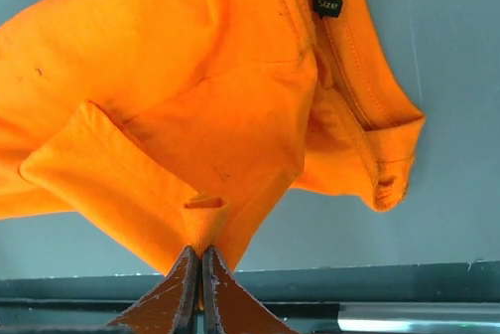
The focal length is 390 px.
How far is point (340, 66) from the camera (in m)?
0.205
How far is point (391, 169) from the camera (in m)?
0.202
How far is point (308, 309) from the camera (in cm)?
29.3
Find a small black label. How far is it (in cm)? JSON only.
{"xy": [326, 2], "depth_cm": 19.3}
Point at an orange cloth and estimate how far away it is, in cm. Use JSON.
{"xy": [157, 100], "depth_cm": 23.9}
